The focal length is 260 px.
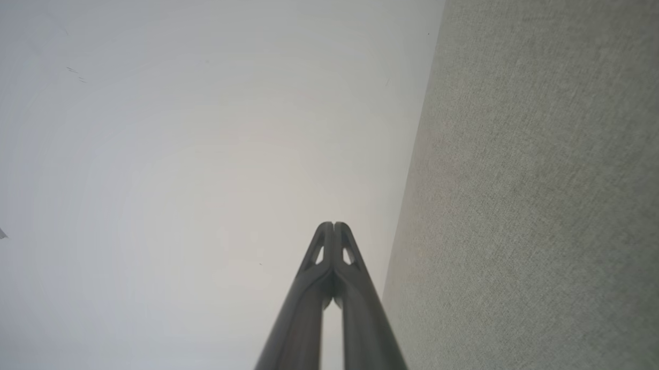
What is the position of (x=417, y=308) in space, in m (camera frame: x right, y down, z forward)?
(0.119, 0.168, 0.356)

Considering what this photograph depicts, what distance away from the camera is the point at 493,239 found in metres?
0.196

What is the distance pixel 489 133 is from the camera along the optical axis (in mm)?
200

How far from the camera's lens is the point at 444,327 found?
275 millimetres

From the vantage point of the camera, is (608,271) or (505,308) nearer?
(608,271)

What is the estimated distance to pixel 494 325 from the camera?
0.638 ft

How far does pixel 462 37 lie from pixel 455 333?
11.18 inches

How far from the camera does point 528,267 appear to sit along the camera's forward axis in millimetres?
163

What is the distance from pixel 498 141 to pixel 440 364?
9.63 inches

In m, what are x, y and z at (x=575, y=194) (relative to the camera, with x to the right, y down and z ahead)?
(0.127, 0.005, 0.132)

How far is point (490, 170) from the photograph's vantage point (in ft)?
0.656

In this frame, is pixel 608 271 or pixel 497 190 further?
pixel 497 190

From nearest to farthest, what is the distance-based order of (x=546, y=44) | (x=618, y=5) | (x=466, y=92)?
(x=618, y=5) → (x=546, y=44) → (x=466, y=92)

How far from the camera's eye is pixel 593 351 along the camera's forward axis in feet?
0.399

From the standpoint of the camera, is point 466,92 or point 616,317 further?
point 466,92

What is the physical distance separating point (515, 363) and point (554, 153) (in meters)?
0.142

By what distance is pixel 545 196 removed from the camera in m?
0.149

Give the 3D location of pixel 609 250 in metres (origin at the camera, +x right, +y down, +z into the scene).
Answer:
(0.129, 0.030, 0.115)

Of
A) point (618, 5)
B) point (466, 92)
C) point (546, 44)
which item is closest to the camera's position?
point (618, 5)

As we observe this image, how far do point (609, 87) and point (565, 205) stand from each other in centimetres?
6.0

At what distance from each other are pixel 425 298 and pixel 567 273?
20.8 centimetres

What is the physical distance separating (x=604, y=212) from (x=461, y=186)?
0.413 ft

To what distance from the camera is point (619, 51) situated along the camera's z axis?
0.353ft
